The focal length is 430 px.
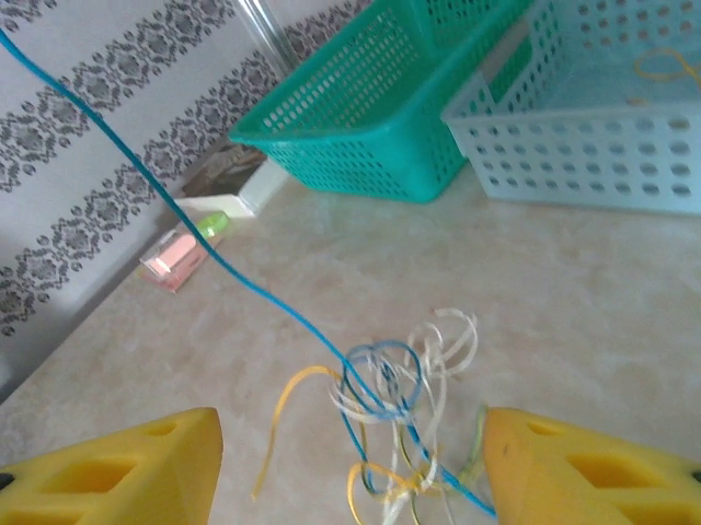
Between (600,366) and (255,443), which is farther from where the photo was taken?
(255,443)

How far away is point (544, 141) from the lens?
0.887 feet

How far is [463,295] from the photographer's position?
0.30 meters

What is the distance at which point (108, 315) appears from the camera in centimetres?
56.1

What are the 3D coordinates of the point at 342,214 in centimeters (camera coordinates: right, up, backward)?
(-0.9, 5.4, -44.9)

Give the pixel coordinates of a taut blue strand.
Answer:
[220, 257]

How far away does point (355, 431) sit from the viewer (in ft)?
0.88

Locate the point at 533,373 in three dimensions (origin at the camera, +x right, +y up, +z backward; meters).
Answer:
(0.102, -0.059, -0.239)

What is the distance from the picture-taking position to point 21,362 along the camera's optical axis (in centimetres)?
59.8

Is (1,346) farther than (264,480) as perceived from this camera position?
Yes

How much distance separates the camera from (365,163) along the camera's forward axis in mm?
365

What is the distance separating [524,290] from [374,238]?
0.15 m

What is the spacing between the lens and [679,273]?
0.24 metres

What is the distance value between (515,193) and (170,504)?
0.32 meters

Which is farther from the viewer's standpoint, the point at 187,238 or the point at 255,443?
the point at 187,238

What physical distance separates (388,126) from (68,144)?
0.53m

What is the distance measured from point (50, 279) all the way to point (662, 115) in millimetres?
714

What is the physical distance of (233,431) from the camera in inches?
12.50
